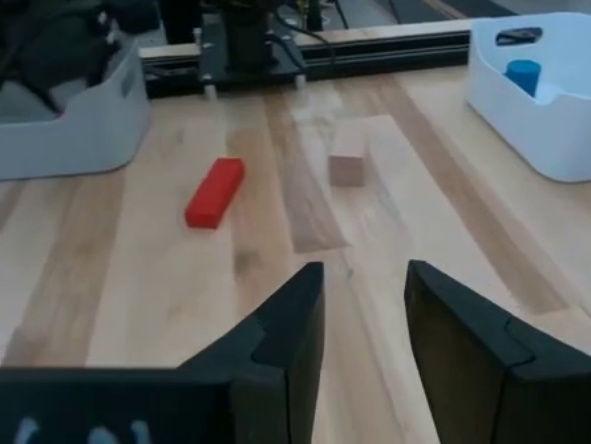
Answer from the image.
Operator: Lateral shift needed to align the end effector with the red bar? Round it. Write numbers in words.
Robot: Ten centimetres left
Operator: Quick one: depth of the red bar? Round it. Write numbers in words.
Robot: Thirty-four centimetres
